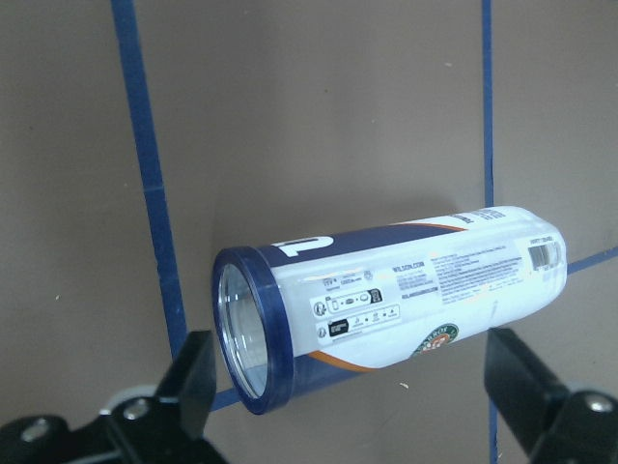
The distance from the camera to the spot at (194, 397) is 0.122 m.
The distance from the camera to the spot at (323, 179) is 0.271 m.
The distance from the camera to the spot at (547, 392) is 0.107 m.
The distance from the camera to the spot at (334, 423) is 0.300 m.
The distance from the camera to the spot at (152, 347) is 0.233 m.
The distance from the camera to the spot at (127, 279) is 0.223 m.
